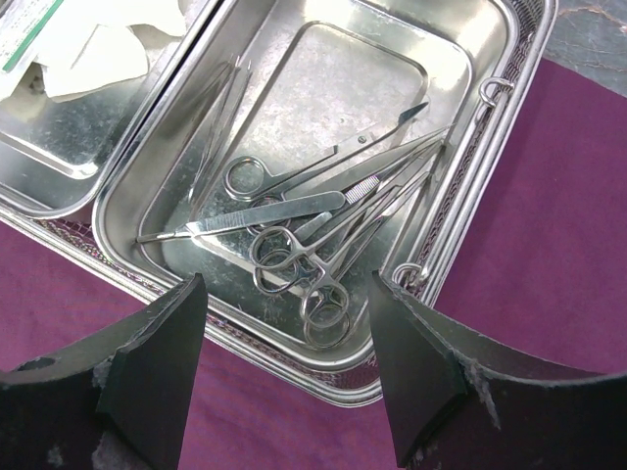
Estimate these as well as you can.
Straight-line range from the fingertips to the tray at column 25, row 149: twenty-one centimetres.
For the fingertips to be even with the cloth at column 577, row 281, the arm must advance six centimetres.
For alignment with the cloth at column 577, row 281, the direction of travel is right.
